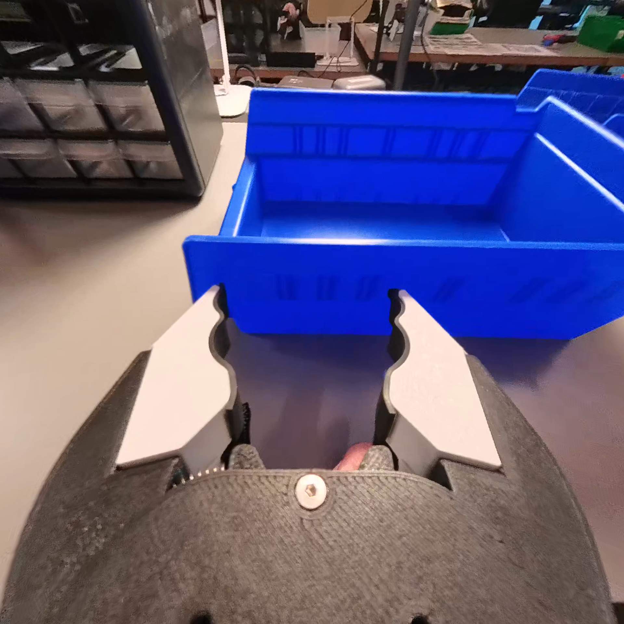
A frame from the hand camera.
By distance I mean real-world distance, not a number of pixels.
| straight-line distance the point at (x=337, y=11) to the point at (x=461, y=360) | 191.2 cm. |
| the point at (x=461, y=360) distance from viewpoint | 8.8 cm. |
| the point at (x=242, y=47) camera range | 150.2 cm. |
| how much farther the point at (x=337, y=11) is than the point at (x=69, y=114) | 103.6 cm. |
| the point at (x=300, y=113) distance from lens | 24.5 cm. |
| depth at the point at (x=48, y=374) | 18.3 cm. |
